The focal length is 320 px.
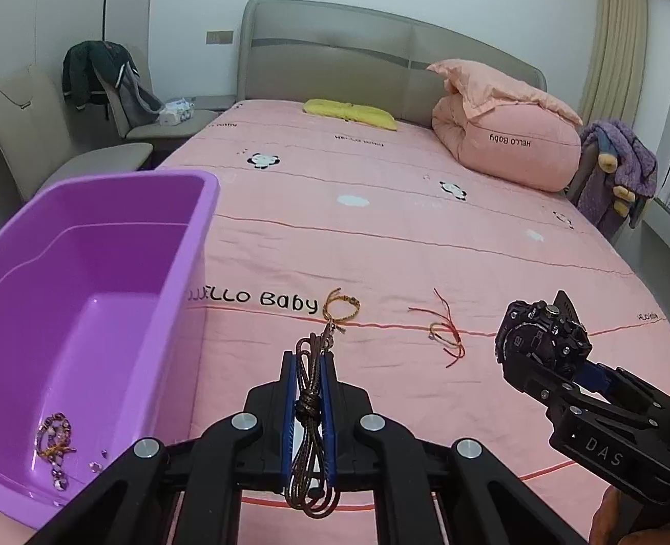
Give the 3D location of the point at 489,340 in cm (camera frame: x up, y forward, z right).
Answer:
(-10.6, 45.2, 25.1)

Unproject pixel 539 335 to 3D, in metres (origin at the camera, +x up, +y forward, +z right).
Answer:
(-0.036, 0.156, 0.123)

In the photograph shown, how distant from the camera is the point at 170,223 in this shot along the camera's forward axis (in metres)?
0.339

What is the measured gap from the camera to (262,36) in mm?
1308

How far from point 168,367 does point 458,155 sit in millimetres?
1366

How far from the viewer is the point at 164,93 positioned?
159.0cm

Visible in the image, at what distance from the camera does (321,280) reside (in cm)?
49.0

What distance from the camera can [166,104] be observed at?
1.091 m

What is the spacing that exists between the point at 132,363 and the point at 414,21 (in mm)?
1971

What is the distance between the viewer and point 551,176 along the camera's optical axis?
3.683ft

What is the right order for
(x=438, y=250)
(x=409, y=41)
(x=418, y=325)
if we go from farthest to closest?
(x=409, y=41), (x=438, y=250), (x=418, y=325)

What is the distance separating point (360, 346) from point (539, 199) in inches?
47.74

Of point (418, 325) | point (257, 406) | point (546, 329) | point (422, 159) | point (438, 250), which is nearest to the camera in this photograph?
point (257, 406)

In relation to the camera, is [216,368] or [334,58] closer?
[216,368]

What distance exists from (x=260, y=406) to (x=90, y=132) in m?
1.746

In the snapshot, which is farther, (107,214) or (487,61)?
(487,61)

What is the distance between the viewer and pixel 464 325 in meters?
0.470

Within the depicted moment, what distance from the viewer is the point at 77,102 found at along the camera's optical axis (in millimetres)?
852

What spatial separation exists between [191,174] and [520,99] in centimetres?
126.4

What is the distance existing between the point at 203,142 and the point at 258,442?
1054mm

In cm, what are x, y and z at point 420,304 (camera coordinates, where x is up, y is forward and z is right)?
(-5.1, 48.9, 13.8)

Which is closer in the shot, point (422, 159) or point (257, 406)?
point (257, 406)

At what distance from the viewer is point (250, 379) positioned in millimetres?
335
